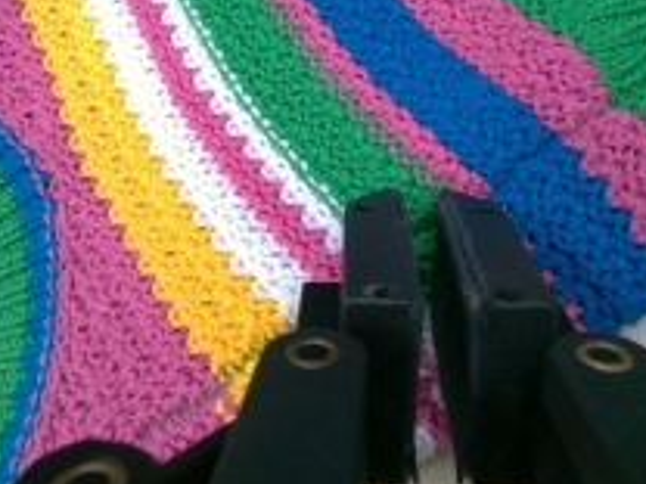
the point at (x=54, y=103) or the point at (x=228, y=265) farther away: The point at (x=54, y=103).
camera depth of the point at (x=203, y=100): 12 centimetres.
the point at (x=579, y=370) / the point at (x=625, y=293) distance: 3 centimetres.
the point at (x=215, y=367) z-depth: 10 centimetres.
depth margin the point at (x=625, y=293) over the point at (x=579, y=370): 2 centimetres.
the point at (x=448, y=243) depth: 8 centimetres.
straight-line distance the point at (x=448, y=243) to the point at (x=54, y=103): 9 centimetres.
